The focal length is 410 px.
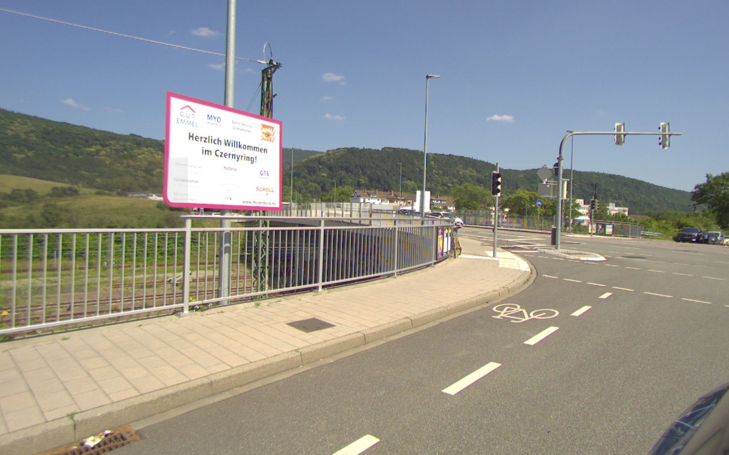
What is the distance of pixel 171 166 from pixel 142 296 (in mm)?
40261

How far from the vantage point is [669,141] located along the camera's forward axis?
20703mm

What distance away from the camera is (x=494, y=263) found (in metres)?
12.6

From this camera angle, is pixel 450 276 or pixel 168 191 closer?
pixel 168 191

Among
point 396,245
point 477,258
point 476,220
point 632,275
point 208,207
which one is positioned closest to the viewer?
point 208,207

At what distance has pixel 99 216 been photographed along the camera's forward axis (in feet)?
15.5

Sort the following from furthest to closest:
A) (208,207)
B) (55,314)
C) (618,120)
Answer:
1. (55,314)
2. (618,120)
3. (208,207)

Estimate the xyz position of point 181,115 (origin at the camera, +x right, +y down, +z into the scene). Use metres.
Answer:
(-2.52, -1.49, 5.55)

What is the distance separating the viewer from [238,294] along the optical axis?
42553mm

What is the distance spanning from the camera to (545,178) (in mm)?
18090

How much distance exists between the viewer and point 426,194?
23.9 metres

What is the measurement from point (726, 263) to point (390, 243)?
1288cm

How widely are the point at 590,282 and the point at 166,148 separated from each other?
9.37m

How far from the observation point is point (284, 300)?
133ft

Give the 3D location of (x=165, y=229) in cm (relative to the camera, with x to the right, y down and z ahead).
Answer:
(-260, 2, 528)

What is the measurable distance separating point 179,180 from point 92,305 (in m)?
38.1

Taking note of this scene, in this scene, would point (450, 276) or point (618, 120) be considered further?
point (618, 120)

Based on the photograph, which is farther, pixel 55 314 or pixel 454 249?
pixel 55 314

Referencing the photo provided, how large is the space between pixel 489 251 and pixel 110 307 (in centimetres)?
3319

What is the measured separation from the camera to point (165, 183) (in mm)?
5476

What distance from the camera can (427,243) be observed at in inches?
426

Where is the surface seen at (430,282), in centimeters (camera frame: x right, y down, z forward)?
(138, 110, 853)

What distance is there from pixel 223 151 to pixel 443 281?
5.12 meters
